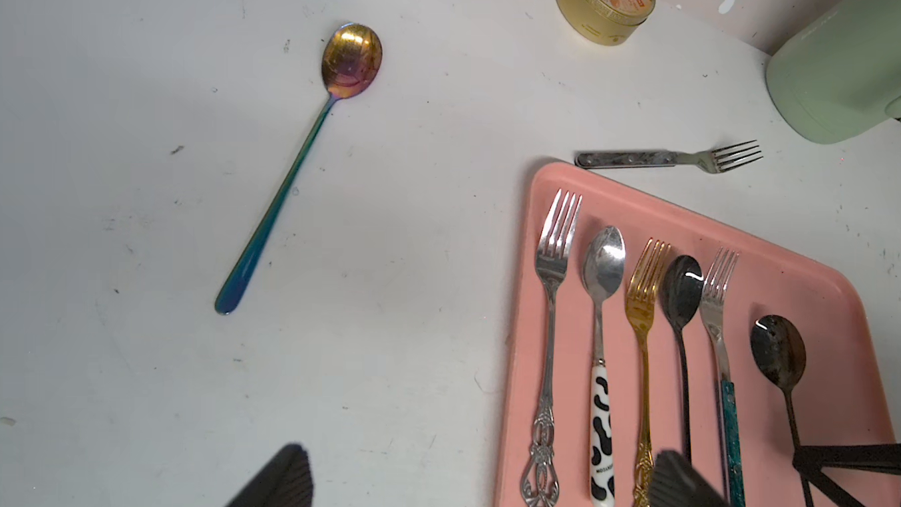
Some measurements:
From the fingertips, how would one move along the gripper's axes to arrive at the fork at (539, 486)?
3.4 cm right / 17.7 cm down / 11.3 cm forward.
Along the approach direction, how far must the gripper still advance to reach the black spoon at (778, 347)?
22.8 cm.
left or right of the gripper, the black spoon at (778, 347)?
Right.
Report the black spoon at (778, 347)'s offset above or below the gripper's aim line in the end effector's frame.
17.9 cm down.
